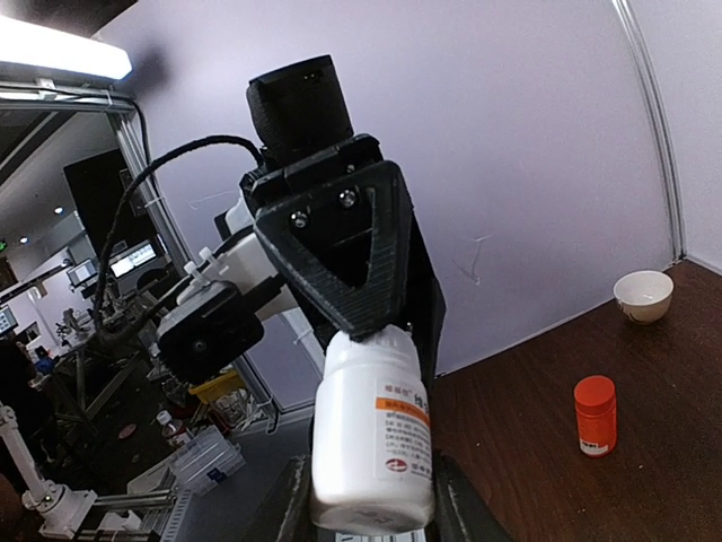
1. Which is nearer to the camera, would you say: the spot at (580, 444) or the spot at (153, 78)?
the spot at (580, 444)
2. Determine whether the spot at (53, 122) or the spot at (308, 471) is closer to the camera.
the spot at (308, 471)
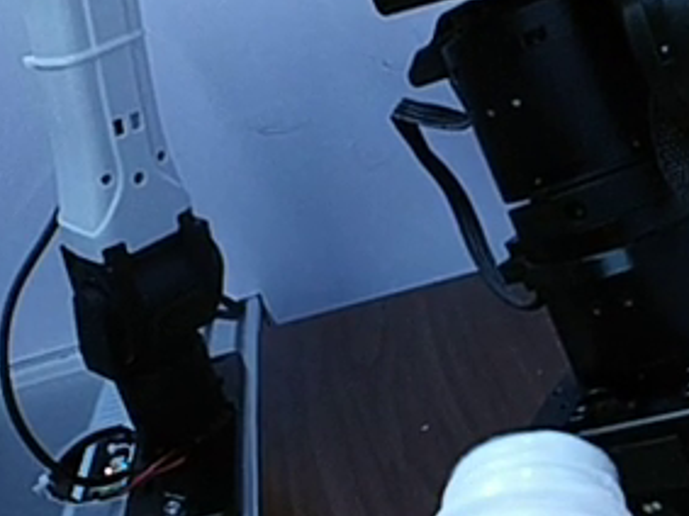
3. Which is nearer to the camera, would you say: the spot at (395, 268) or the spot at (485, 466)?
the spot at (485, 466)
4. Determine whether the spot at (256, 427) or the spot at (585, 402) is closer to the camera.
the spot at (585, 402)
